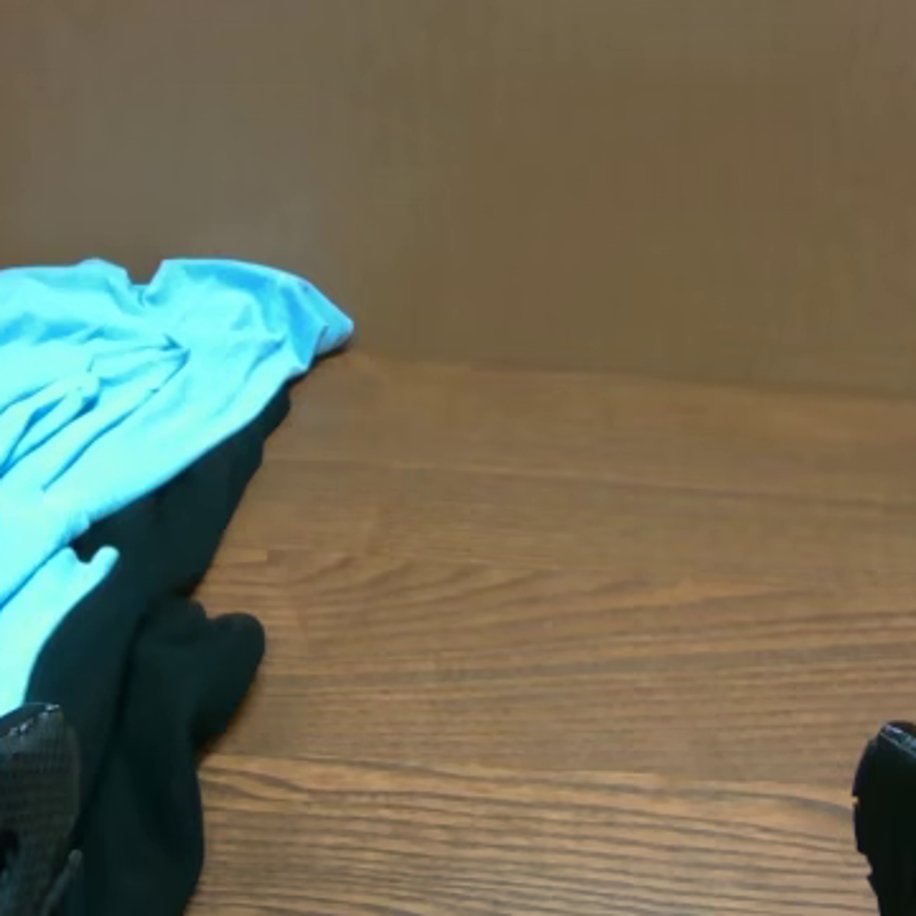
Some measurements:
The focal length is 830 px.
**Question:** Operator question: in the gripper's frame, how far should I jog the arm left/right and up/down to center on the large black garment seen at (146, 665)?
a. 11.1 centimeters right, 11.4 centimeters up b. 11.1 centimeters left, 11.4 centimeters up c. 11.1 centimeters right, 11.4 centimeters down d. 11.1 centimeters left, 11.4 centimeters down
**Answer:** d

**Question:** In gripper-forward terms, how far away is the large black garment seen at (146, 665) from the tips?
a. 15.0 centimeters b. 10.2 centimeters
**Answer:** a

